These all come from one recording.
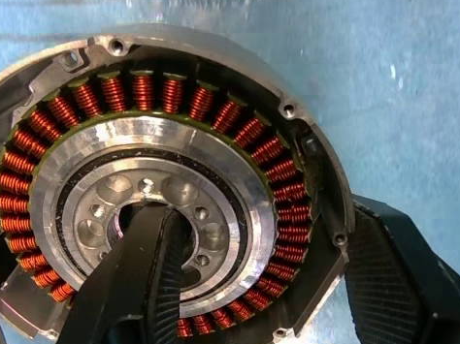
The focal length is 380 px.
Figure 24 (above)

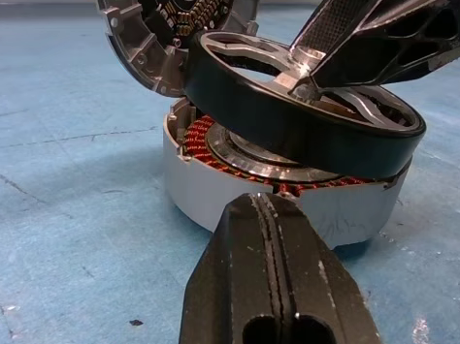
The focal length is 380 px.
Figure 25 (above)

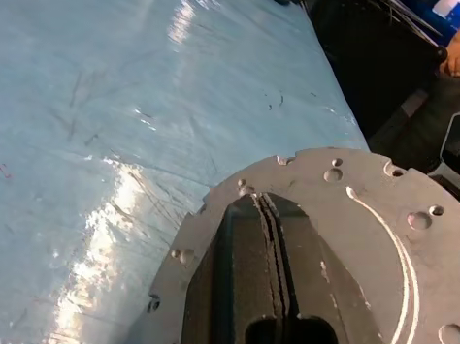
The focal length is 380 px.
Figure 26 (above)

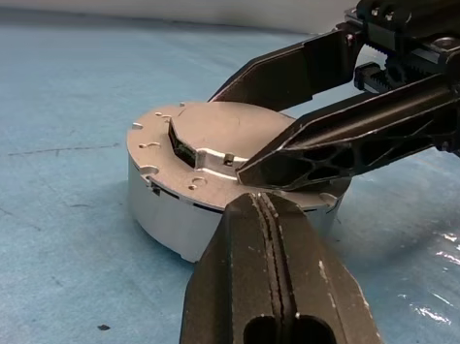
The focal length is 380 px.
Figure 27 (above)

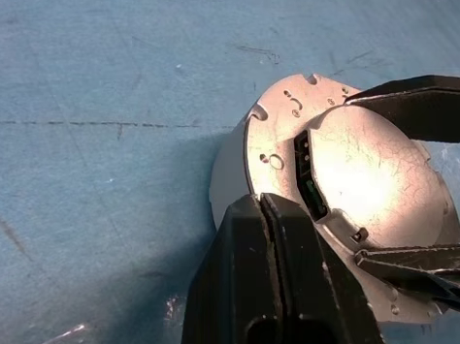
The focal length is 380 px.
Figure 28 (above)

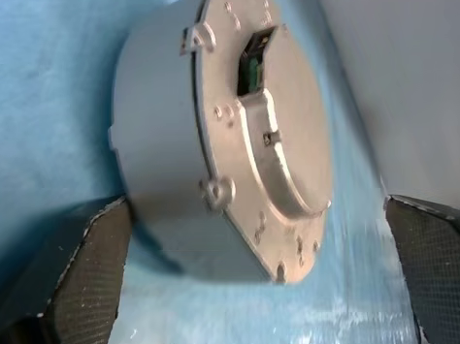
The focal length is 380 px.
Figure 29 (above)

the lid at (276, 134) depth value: 9.6 centimetres
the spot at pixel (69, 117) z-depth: 9.1 centimetres
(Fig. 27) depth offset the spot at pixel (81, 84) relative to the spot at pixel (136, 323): 19.4 centimetres
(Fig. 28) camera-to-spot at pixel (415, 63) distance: 30.2 centimetres
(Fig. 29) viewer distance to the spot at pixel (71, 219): 7.8 centimetres
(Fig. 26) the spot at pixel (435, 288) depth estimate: 9.0 centimetres
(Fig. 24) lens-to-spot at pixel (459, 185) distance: 11.9 centimetres
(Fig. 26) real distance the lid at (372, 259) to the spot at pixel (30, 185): 14.2 centimetres
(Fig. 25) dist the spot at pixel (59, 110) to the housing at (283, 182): 16.9 centimetres
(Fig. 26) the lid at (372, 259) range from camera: 9.7 centimetres
